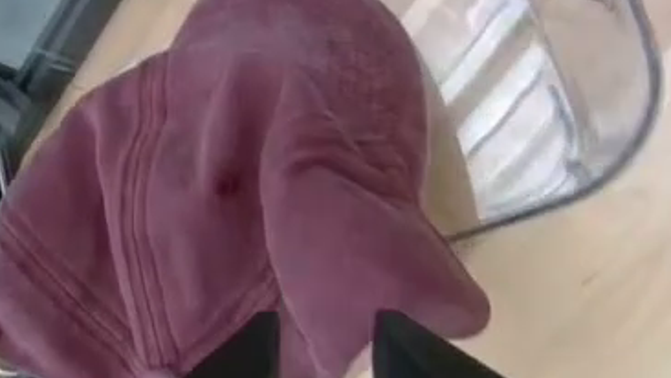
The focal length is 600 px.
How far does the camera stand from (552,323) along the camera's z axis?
25.2cm

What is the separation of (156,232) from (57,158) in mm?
54

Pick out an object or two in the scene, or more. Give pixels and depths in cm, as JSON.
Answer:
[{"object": "maroon hat", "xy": [215, 193], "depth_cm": 17.9}]

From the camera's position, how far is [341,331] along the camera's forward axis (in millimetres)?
149

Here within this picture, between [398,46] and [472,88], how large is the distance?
0.145ft

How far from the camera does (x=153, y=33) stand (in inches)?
12.80

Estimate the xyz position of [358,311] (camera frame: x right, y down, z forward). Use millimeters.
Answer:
(5, 30, 148)

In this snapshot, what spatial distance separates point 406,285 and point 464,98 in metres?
0.144

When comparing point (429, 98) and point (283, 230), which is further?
point (429, 98)

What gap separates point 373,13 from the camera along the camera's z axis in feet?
0.825

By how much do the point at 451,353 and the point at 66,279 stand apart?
16.0cm

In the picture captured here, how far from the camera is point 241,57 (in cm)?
18.2

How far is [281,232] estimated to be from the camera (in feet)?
0.508

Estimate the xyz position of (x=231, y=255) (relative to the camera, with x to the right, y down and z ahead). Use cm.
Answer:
(-3.3, 2.1, 18.4)

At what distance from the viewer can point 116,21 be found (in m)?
0.333

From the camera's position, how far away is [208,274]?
18.5cm

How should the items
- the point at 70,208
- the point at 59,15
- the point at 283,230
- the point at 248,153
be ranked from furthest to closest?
the point at 59,15 > the point at 70,208 > the point at 248,153 > the point at 283,230

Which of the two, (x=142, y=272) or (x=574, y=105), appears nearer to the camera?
(x=142, y=272)
